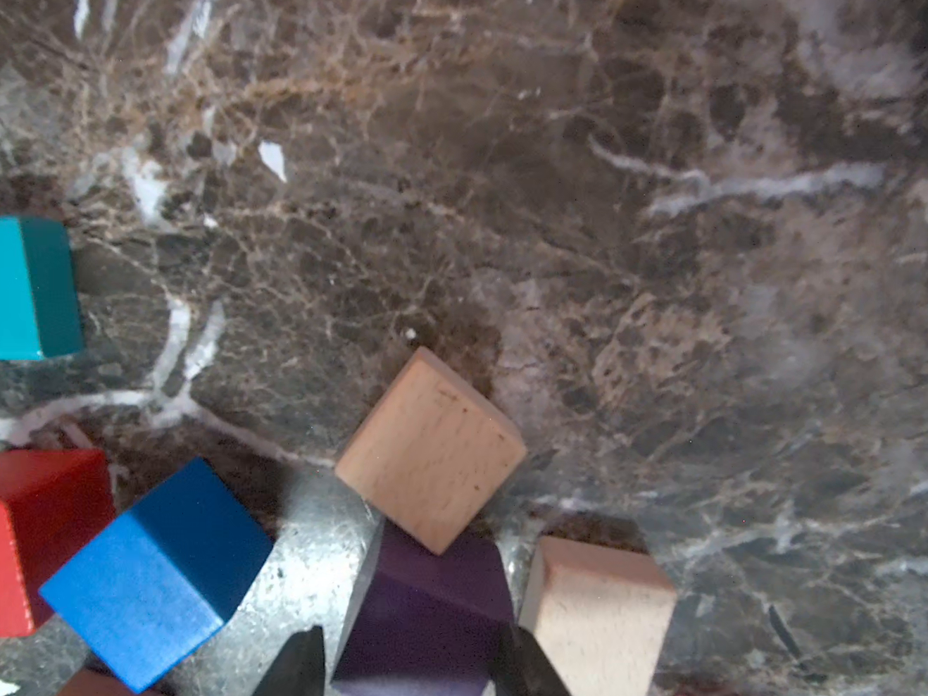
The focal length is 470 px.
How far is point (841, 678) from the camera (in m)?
0.12
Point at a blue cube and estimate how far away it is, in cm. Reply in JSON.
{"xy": [157, 575], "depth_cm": 9.5}
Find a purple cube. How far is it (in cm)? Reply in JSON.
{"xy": [429, 581], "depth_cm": 9.7}
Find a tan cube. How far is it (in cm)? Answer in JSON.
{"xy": [432, 451], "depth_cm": 9.8}
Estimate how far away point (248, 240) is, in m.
0.11
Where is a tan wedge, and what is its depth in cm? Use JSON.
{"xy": [596, 625], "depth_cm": 10.9}
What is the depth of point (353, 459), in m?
0.10
